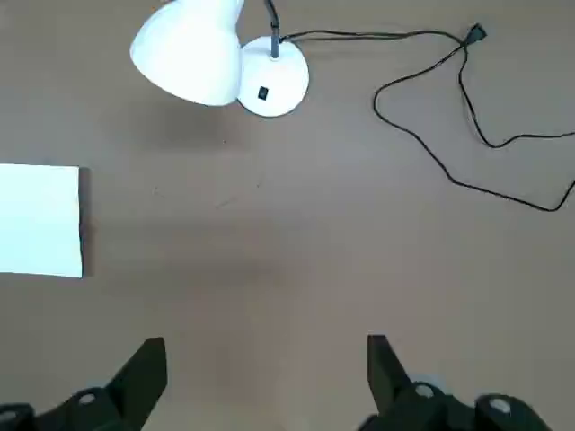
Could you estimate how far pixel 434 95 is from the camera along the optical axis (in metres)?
0.618

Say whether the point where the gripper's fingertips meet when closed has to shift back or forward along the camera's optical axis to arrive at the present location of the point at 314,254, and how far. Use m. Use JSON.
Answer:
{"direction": "forward", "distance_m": 0.495}

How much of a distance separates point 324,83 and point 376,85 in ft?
0.305

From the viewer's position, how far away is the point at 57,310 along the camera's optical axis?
0.669 m

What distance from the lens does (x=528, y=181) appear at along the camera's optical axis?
630 mm

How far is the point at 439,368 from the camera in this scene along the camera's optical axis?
658mm

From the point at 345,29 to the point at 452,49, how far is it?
0.193 meters

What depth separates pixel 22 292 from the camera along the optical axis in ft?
2.188

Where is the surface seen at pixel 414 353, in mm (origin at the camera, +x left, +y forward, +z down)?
(-239, 656, 259)

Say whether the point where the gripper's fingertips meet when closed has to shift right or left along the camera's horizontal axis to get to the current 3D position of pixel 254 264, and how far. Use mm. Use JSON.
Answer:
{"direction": "left", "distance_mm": 55}

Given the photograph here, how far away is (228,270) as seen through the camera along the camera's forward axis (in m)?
0.659

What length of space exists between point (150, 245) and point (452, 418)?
2.114 feet

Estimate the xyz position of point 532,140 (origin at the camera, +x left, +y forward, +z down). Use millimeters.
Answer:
(-440, 623, -138)

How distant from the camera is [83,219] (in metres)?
0.653

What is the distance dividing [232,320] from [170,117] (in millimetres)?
396

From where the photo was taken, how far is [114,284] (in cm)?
66.4

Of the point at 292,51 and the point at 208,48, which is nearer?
the point at 208,48

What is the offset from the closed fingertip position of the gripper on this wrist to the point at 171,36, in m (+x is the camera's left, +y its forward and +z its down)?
(0.101, 0.166, -0.223)

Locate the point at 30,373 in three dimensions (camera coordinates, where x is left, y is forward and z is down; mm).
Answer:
(505, 677, 306)

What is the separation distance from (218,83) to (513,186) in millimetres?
563

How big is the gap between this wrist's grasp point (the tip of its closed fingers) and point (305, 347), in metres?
0.543

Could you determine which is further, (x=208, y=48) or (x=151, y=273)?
(x=151, y=273)

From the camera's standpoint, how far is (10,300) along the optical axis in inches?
26.33

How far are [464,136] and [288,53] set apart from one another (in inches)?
13.69

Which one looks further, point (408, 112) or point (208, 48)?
point (408, 112)
